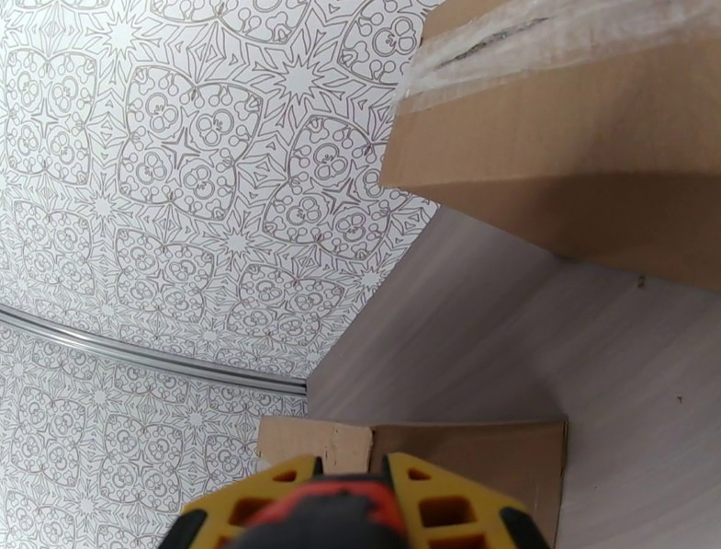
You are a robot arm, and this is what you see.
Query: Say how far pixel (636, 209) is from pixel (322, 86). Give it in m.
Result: ~0.341 m
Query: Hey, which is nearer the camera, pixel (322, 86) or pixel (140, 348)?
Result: Pretty sure it's pixel (322, 86).
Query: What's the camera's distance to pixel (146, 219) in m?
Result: Around 0.463 m.
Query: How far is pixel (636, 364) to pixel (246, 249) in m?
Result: The distance is about 0.482 m.
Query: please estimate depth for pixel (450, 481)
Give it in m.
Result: Looks like 0.071 m.
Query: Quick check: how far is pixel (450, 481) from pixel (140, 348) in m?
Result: ~0.769 m
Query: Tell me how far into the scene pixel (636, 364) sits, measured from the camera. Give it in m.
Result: The depth is 0.191 m.
